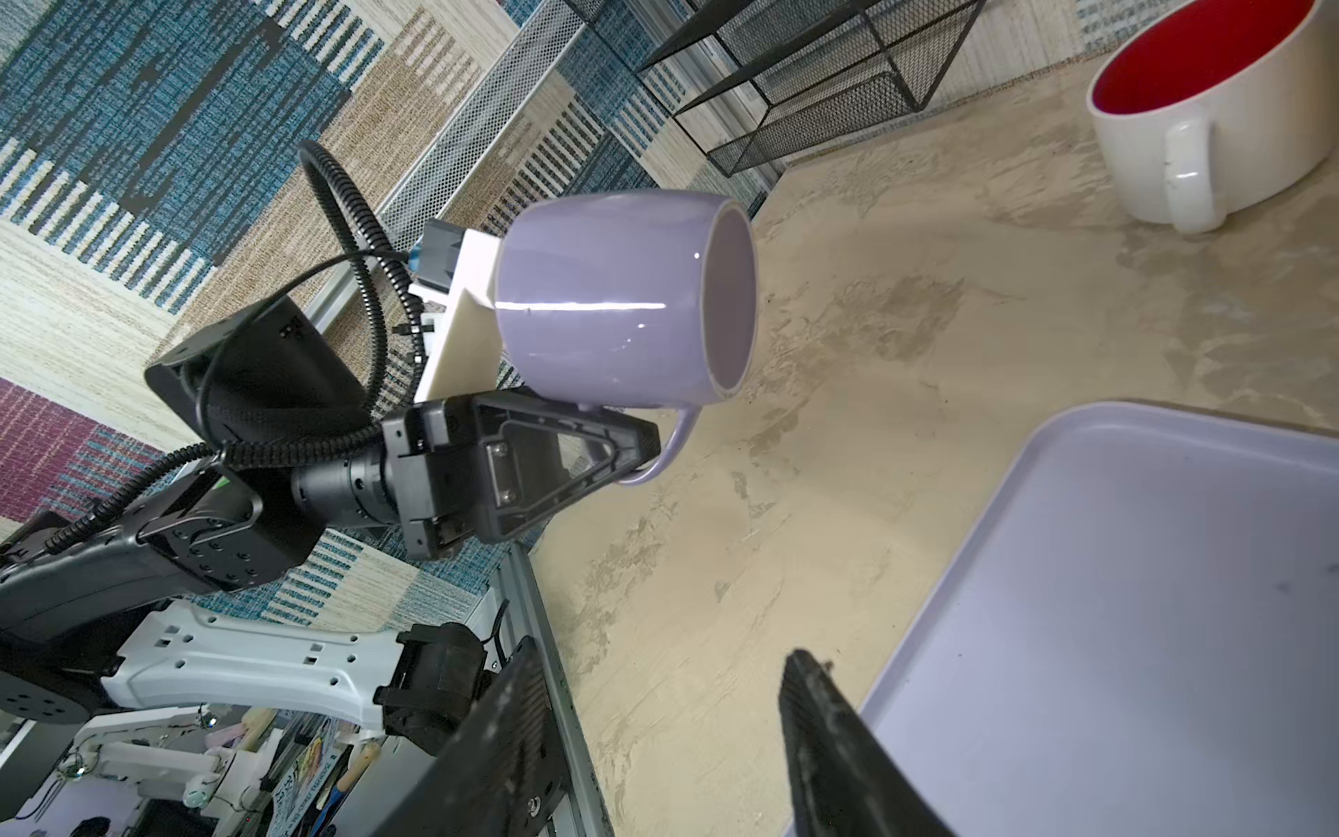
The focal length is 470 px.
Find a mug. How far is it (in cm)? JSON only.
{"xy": [625, 298], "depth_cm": 17.2}
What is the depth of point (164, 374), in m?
0.21
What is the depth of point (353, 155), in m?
0.59
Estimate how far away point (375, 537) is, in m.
0.69
